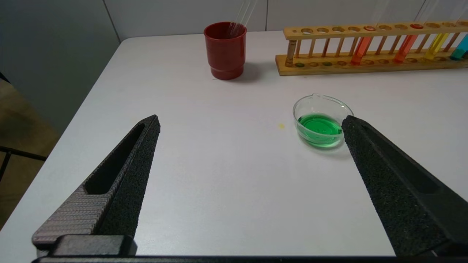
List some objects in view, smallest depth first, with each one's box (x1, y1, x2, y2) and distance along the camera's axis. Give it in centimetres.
- glass dish: [293, 93, 354, 148], 39.5 cm
- red cup: [204, 22, 247, 80], 44.7 cm
- test tube: [351, 0, 389, 65], 46.2 cm
- test tube: [424, 1, 468, 60], 47.6 cm
- test tube: [394, 0, 438, 63], 48.0 cm
- wooden test tube rack: [276, 20, 468, 76], 49.5 cm

